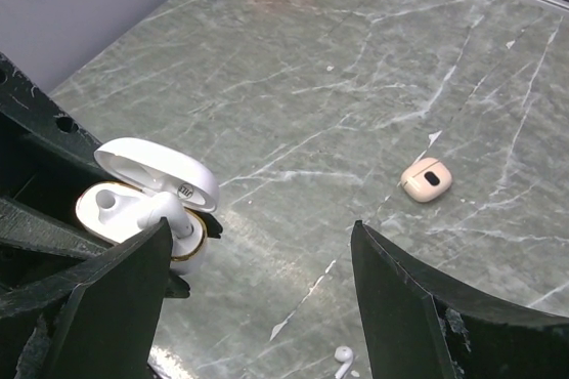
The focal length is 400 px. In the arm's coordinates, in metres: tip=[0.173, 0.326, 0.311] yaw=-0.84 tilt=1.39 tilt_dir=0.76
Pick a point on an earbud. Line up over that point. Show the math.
Earbud: at (344, 354)
Spot straight below the gripper: (314, 344)
Offset right in the image ~ 0.029 m
Offset up in the image ~ -0.011 m
Image right, in the arm's axes = (cos(yaw), sin(yaw)) = (cos(-0.84), sin(-0.84)) = (0.667, -0.745)
Image up, in the arm's axes = (-sin(yaw), cos(yaw)) = (0.745, 0.667)
Move = offset right * image right + offset up * image up = 0.029 * (0.667, -0.745) + (-0.011) * (0.745, 0.667) = (0.011, -0.029) m
Target = tip + move = (0.173, 0.326) + (0.011, -0.029) = (0.184, 0.297) m
Length of the move = sqrt(0.011**2 + (-0.029)**2) = 0.031 m
Lined up already (within 0.02 m)? 0.031 >= 0.02, so no
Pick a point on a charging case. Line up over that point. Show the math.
Charging case: at (148, 169)
Spot straight below the gripper: (314, 344)
Offset right in the image ~ -0.042 m
Offset up in the image ~ 0.024 m
Image right, in the arm's axes = (cos(yaw), sin(yaw)) = (cos(-0.84), sin(-0.84)) = (0.667, -0.745)
Image up, in the arm's axes = (-sin(yaw), cos(yaw)) = (0.745, 0.667)
Move = offset right * image right + offset up * image up = -0.042 * (0.667, -0.745) + 0.024 * (0.745, 0.667) = (-0.010, 0.047) m
Target = tip + move = (0.173, 0.326) + (-0.010, 0.047) = (0.163, 0.373) m
Length of the move = sqrt((-0.010)**2 + 0.047**2) = 0.048 m
Lined up already (within 0.02 m)? 0.048 >= 0.02, so no
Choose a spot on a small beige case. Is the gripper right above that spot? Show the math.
Small beige case: at (426, 179)
Spot straight below the gripper: (314, 344)
Offset right in the image ~ 0.134 m
Offset up in the image ~ 0.169 m
Image right, in the arm's axes = (cos(yaw), sin(yaw)) = (cos(-0.84), sin(-0.84)) = (0.667, -0.745)
Image up, in the arm's axes = (-sin(yaw), cos(yaw)) = (0.745, 0.667)
Move = offset right * image right + offset up * image up = 0.134 * (0.667, -0.745) + 0.169 * (0.745, 0.667) = (0.215, 0.013) m
Target = tip + move = (0.173, 0.326) + (0.215, 0.013) = (0.388, 0.339) m
Length of the move = sqrt(0.215**2 + 0.013**2) = 0.215 m
Lined up (within 0.02 m)? 0.215 >= 0.02, so no
